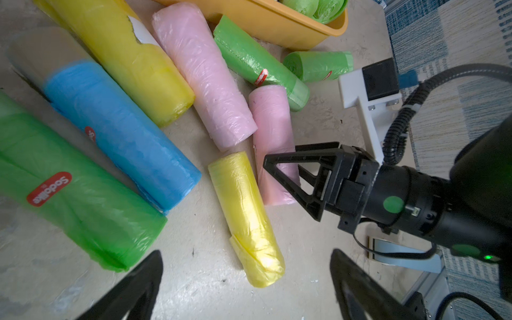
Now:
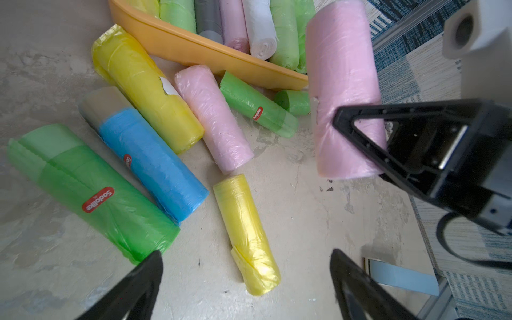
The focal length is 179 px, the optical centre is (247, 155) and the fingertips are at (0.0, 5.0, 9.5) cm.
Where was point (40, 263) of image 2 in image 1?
out of view
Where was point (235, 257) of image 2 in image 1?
[234, 246]
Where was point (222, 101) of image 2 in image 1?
[218, 56]
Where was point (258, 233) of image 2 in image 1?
[262, 221]
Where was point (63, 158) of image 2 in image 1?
out of view
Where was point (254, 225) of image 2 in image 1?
[257, 212]
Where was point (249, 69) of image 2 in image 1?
[254, 13]
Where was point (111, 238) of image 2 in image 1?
[73, 238]
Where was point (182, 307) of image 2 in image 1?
[174, 301]
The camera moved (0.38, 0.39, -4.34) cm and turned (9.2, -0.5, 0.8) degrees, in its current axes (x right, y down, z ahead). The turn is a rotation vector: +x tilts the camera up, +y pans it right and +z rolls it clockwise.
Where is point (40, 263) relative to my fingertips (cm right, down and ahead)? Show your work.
In image 1: out of view, so can't triangulate
Estimated depth ≈ 15.1 cm
Right of the camera ≈ -17.5 cm
Down from the camera ≈ 8.6 cm
Offset = (right, down, depth) - fingertips = (-17.5, 8.6, 15.1) - (0.0, 5.0, 9.5) = (-17.5, 3.6, 5.6) cm
Is that point where the fingertips would close? no
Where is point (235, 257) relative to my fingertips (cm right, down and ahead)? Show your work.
In image 1: (234, 246)
Lens distortion: small
With the camera's turn undone = (234, 246) rotated by (-9.2, 0.5, -0.8) degrees = (236, 286)
Disparity in y = 286 - 257 = 29 px
Pixels from centre = 286 - 155 = 131 px
Depth = (focal length * move down - pixels from centre * move ahead) / disparity = (179 * 0.39 - 131 * (-4.34)) / 29 = (69.81 - (-568.54)) / 29 = 638.35 / 29 = 22.0 cm
Right of the camera ≈ -1.5 cm
Down from the camera ≈ 11.8 cm
Offset = (right, down, depth) - fingertips = (-1.5, 11.8, 22.0) - (0.0, 5.0, 9.5) = (-1.5, 6.8, 12.5) cm
Is that point where the fingertips would close? no
